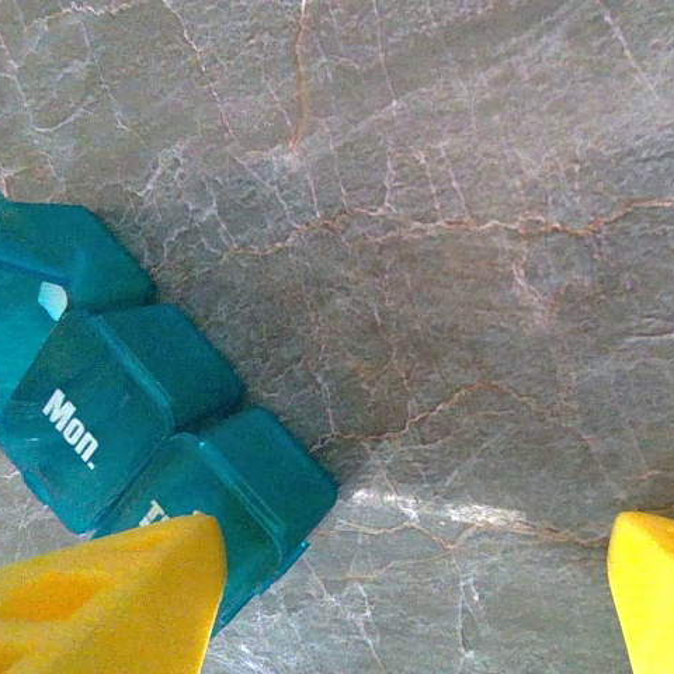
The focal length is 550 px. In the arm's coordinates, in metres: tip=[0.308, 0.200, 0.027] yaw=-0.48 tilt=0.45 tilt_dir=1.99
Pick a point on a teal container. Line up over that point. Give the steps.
Teal container: pixel (120, 379)
Spot straight below the gripper: (437, 507)
Gap right in the image ~ -0.050 m
Gap up in the image ~ 0.027 m
Image right, in the arm's axes = (cos(yaw), sin(yaw)) = (cos(-0.48), sin(-0.48)) = (0.887, -0.462)
Image up, in the arm's axes = (-sin(yaw), cos(yaw)) = (0.462, 0.887)
Move = gap right * image right + gap up * image up = -0.050 * (0.887, -0.462) + 0.027 * (0.462, 0.887) = (-0.032, 0.047) m
New position = tip + move = (0.308, 0.200) + (-0.032, 0.047) = (0.276, 0.247) m
Distance to move = sqrt((-0.032)**2 + 0.047**2) = 0.057 m
Lined up before moving (within 0.02 m)? 0.057 >= 0.02, so no
